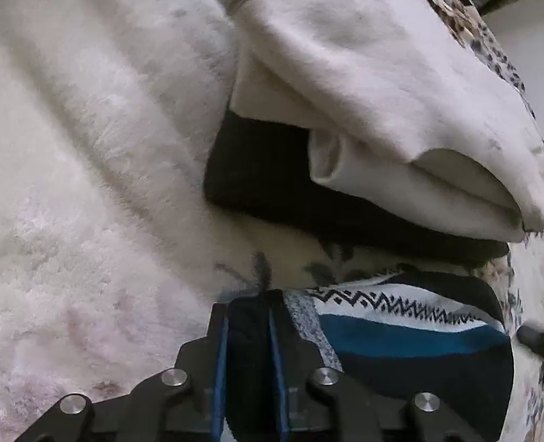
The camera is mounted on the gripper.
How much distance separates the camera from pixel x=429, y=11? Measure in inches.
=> Maybe 7.3 inches.
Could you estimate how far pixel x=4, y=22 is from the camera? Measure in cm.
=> Its depth is about 10.7 centimetres.
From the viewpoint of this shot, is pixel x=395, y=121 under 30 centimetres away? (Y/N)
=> Y
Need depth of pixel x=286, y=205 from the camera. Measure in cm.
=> The depth is 16.0 centimetres.
